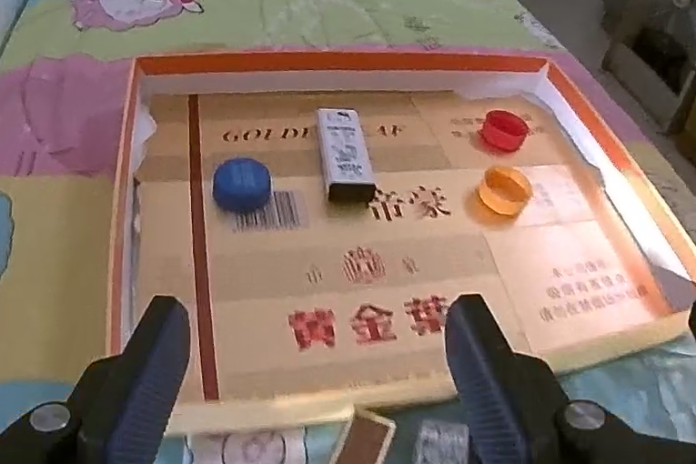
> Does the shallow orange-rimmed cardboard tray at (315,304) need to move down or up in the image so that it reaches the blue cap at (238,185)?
up
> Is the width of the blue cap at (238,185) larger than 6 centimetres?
no
